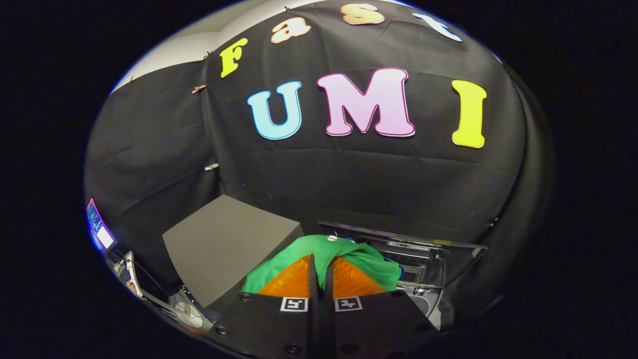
For this image, is the camera closer to the grey box at (224, 244) or not, when compared with the point at (266, 76)? Return a boolean.
=> true
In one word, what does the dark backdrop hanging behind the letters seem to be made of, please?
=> Fabric
Any idea how far the point at (235, 89) is from the grey box at (224, 244)? Use cm. Round it. Leave out the unit.
=> 93
Need depth of the point at (294, 112) from the camera. Use cm. Round it. Leave out the unit.
=> 65
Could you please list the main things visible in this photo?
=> Colourful letters, dark curtain, grey box, green cloth, gripper
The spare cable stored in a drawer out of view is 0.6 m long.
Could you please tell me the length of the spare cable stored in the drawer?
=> The spare cable is 0.6 m long.
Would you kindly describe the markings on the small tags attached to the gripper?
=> Black-and-white square marker patterns
